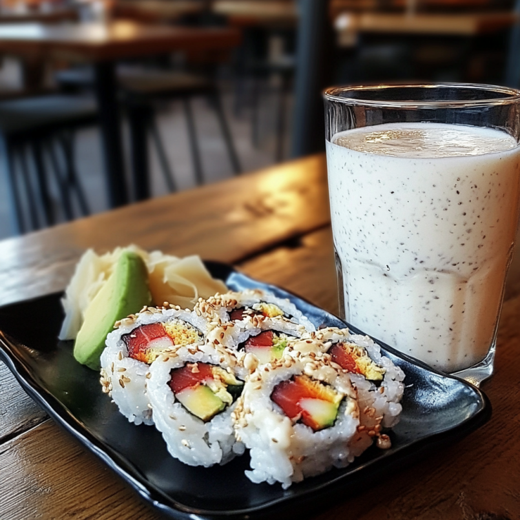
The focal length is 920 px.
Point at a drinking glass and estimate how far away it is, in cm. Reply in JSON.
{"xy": [424, 216], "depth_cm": 37.6}
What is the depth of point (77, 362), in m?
0.404
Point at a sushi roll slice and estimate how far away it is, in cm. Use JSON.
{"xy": [296, 418], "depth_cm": 32.3}
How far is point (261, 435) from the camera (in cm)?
32.1
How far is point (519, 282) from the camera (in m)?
0.513
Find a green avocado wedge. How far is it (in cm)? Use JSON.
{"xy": [112, 307], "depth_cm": 40.2}
